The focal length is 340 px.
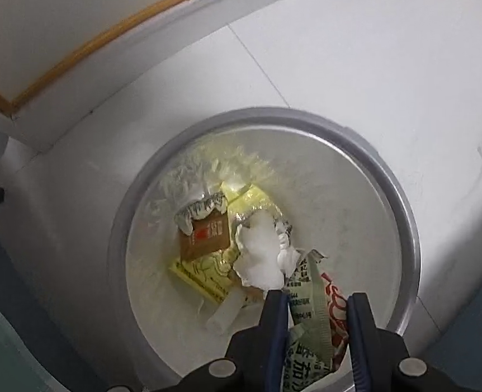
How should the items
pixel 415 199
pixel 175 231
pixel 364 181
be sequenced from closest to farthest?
pixel 364 181
pixel 175 231
pixel 415 199

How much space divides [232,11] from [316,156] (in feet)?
0.92

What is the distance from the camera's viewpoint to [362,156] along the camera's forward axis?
9.21 inches

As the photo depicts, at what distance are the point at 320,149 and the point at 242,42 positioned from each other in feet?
0.94

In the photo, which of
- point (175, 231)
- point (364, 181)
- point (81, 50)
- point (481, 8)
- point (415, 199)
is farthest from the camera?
point (481, 8)

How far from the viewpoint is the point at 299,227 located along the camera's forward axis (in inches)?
14.31

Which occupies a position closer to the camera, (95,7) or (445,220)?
(95,7)

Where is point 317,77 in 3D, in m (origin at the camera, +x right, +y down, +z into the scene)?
(0.104, -0.172, 0.470)

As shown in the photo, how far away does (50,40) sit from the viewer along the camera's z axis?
24.6 centimetres

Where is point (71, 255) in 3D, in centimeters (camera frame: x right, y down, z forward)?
(-22.6, 7.1, 40.9)

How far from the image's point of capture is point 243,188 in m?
0.40

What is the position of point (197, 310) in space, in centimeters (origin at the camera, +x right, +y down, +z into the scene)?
(-5.2, 12.5, 36.9)

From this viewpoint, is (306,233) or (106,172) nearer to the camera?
(306,233)

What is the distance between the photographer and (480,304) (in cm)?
40.0

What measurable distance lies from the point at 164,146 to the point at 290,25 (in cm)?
36.6

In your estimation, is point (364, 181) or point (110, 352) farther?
point (110, 352)

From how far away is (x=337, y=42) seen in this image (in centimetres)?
47.9

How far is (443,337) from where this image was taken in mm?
415

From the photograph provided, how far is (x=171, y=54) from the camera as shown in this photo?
436 mm

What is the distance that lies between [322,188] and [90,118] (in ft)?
1.05

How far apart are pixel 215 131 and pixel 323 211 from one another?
0.16 metres

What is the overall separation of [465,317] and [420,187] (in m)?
0.21

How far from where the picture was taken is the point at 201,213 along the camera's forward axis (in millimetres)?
396
